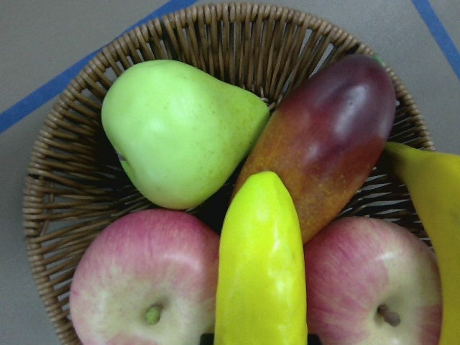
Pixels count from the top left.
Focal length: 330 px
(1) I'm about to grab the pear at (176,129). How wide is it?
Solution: The real-world width of the pear at (176,129) is close to 0.071 metres.
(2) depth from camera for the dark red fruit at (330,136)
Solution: In this image, the depth of the dark red fruit at (330,136) is roughly 0.149 metres.
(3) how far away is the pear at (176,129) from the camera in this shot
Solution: The pear at (176,129) has a depth from the camera of 0.150 metres.
